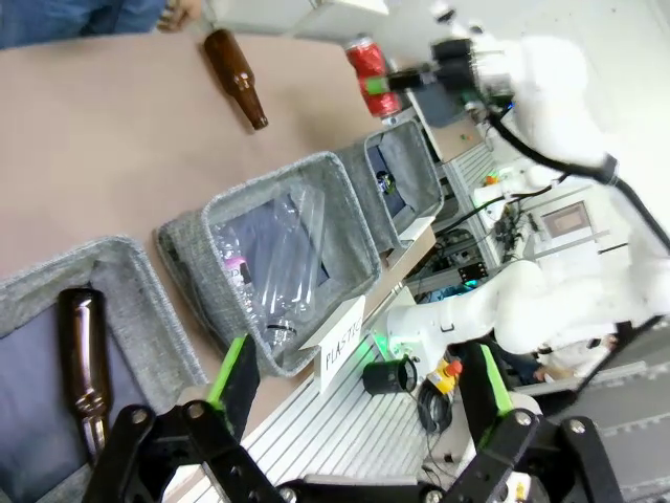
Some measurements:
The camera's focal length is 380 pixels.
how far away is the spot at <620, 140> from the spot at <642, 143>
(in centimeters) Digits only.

15

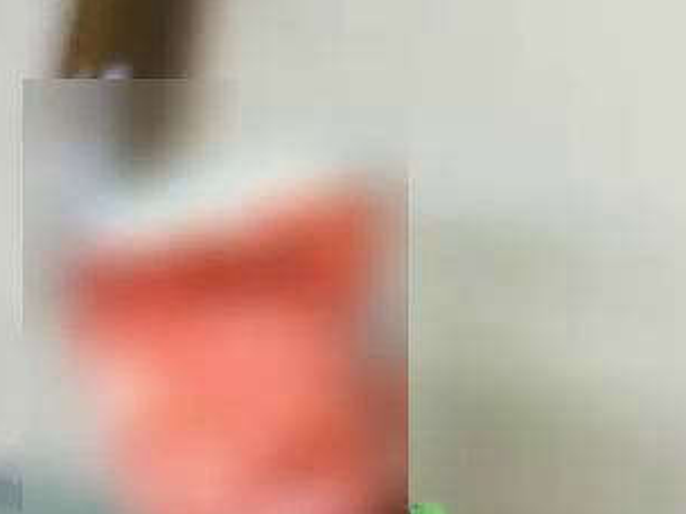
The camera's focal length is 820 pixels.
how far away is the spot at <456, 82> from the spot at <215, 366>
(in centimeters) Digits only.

22

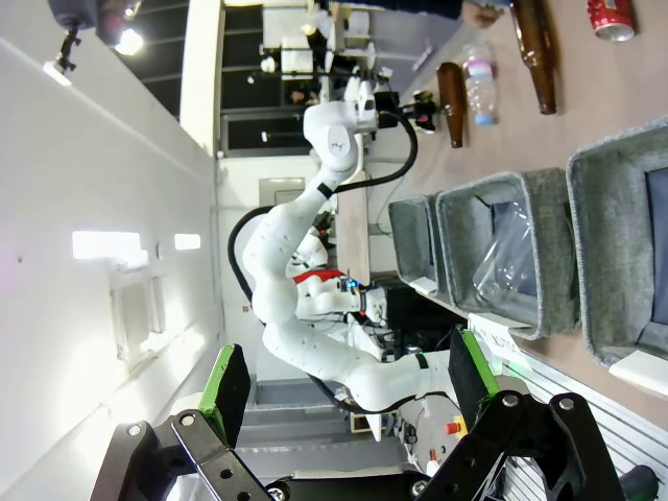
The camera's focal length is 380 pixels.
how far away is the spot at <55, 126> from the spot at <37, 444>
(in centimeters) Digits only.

191

